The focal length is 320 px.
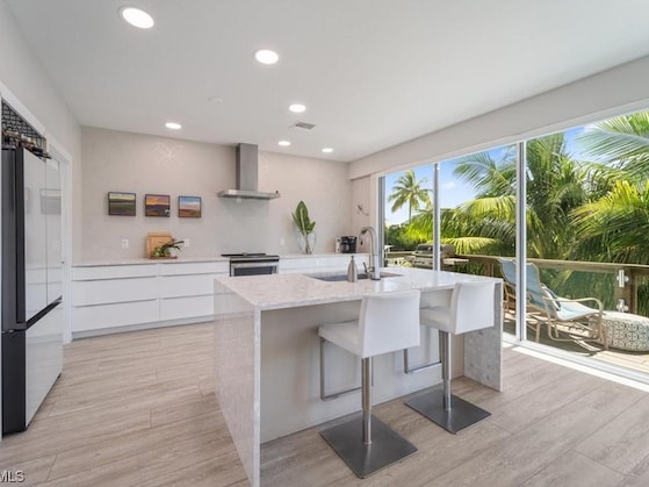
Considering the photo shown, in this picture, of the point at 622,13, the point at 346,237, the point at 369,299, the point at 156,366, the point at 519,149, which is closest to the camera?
the point at 369,299

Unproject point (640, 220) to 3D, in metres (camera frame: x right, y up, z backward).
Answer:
(2.61, 0.19, -2.76)

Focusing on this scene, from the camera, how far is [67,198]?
3442 mm

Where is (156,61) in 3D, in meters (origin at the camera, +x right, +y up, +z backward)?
(-1.32, 1.43, -2.49)

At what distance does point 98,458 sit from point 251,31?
271 cm

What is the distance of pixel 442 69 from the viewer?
8.80ft

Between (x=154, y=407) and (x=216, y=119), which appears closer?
(x=154, y=407)

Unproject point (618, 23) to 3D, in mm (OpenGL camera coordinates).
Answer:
(1905, 1426, -2155)

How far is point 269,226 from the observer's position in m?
5.31

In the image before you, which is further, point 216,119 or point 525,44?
point 216,119

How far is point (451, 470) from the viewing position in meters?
1.66

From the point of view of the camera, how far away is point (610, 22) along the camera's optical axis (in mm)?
2141

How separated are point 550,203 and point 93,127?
5346 millimetres

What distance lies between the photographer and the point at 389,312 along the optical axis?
1.72m

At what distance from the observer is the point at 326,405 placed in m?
2.07

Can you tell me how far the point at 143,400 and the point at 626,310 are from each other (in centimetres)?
402

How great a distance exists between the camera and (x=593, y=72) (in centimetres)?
277

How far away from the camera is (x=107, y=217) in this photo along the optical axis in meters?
4.14

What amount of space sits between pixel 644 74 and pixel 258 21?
2.93 meters

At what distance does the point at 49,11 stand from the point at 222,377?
254 centimetres

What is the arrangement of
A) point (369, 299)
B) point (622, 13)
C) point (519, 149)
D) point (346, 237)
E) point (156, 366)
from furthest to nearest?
point (346, 237), point (519, 149), point (156, 366), point (622, 13), point (369, 299)

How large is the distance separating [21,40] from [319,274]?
2637mm

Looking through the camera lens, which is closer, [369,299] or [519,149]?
[369,299]
